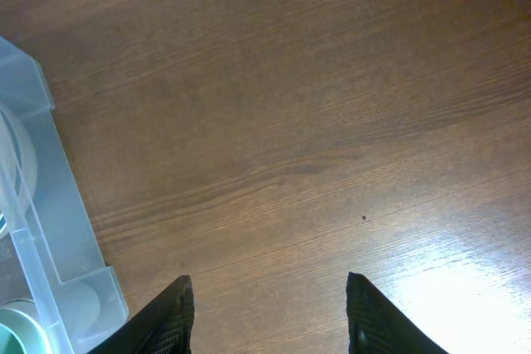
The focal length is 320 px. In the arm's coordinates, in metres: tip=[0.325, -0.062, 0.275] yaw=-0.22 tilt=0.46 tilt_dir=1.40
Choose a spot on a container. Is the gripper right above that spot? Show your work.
Container: pixel (45, 265)
Spot straight below the gripper: (269, 212)
Error right in the image ≈ -0.187 m
Error up in the image ≈ -0.037 m
Image right, in the arm's axes = (cos(yaw), sin(yaw)) = (cos(-0.22), sin(-0.22)) = (0.976, -0.218)
Image up, in the arm's axes = (-sin(yaw), cos(yaw)) = (0.218, 0.976)
Move = error right × image right + error up × image up = -0.187 × (0.976, -0.218) + (-0.037) × (0.218, 0.976) = (-0.191, 0.005) m
Goal = tip + move = (0.325, -0.062) + (-0.191, 0.005) = (0.134, -0.057) m
Distance to move = √((-0.191)² + 0.005²) = 0.191 m
Lined up (within 0.02 m)? 0.191 ≥ 0.02, so no
